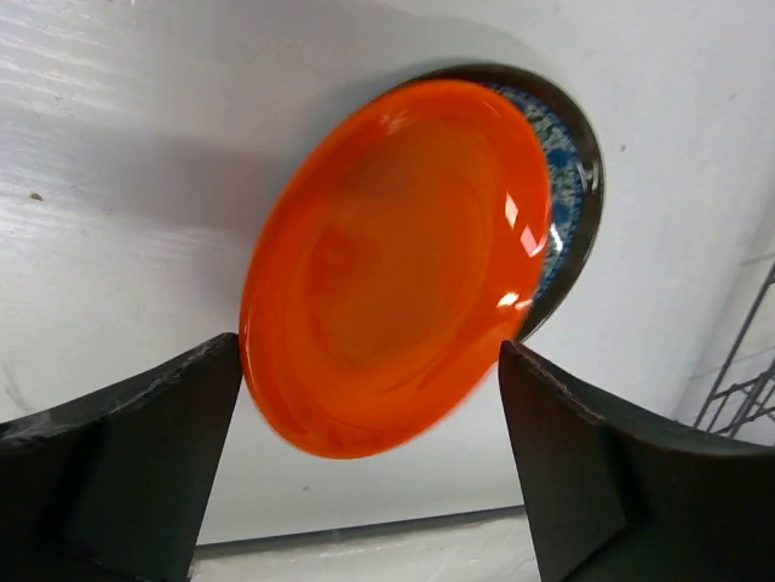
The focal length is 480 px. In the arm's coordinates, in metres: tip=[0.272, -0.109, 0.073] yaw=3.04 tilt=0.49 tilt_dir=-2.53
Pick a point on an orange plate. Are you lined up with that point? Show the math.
Orange plate: pixel (394, 273)
Spot straight below the gripper: (328, 279)
Error right in the image ≈ 0.028 m
Error up in the image ≈ -0.005 m
Image right, in the arm's axes = (cos(yaw), sin(yaw)) = (cos(3.04), sin(3.04)) = (-0.995, 0.101)
Image up, in the arm's axes = (-sin(yaw), cos(yaw)) = (-0.101, -0.995)
Move = error right · image right + error up · image up = 0.028 · (-0.995, 0.101) + (-0.005) · (-0.101, -0.995) = (-0.027, 0.008) m
Goal = tip + move = (0.272, -0.109) + (-0.027, 0.008) = (0.245, -0.101) m
Distance to move = √((-0.027)² + 0.008²) = 0.028 m
Lined up (within 0.02 m)? 0.028 ≥ 0.02, so no
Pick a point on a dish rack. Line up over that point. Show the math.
Dish rack: pixel (757, 391)
Spot straight below the gripper: (328, 279)
Error right in the image ≈ 0.386 m
Error up in the image ≈ -0.204 m
Image right, in the arm's axes = (cos(yaw), sin(yaw)) = (cos(3.04), sin(3.04)) = (-0.995, 0.101)
Image up, in the arm's axes = (-sin(yaw), cos(yaw)) = (-0.101, -0.995)
Move = error right · image right + error up · image up = 0.386 · (-0.995, 0.101) + (-0.204) · (-0.101, -0.995) = (-0.363, 0.242) m
Goal = tip + move = (0.272, -0.109) + (-0.363, 0.242) = (-0.091, 0.133) m
Distance to move = √((-0.363)² + 0.242²) = 0.436 m
Lined up before the move (within 0.02 m)? 0.436 ≥ 0.02, so no
